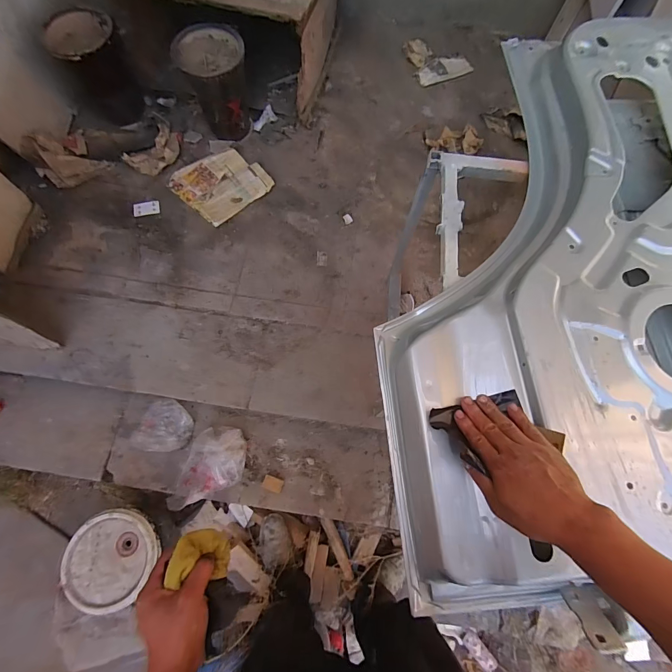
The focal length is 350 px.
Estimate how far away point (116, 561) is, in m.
1.044
